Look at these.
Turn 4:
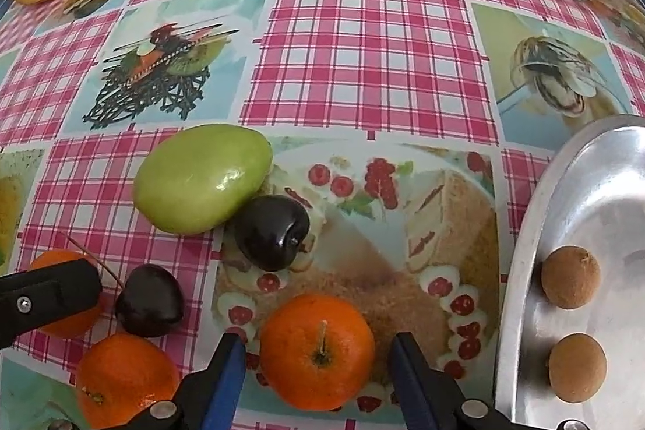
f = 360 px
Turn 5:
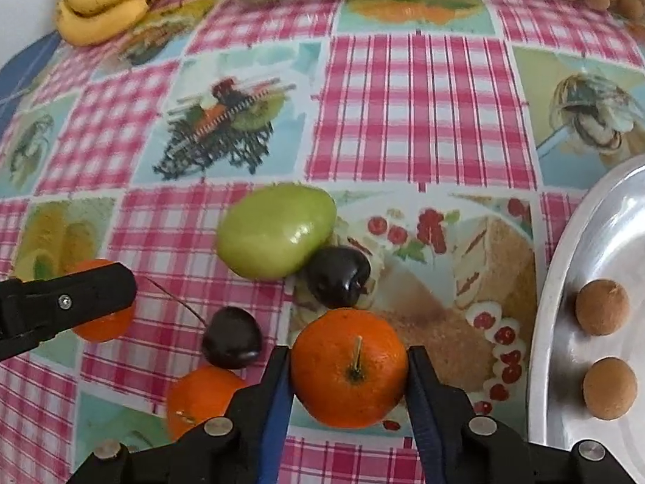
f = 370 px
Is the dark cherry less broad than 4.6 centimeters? yes
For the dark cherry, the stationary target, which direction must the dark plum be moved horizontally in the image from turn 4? left
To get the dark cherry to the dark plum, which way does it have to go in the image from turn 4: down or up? up
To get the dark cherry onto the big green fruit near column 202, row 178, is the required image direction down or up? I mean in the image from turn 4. up
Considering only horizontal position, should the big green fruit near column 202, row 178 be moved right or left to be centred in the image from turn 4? right
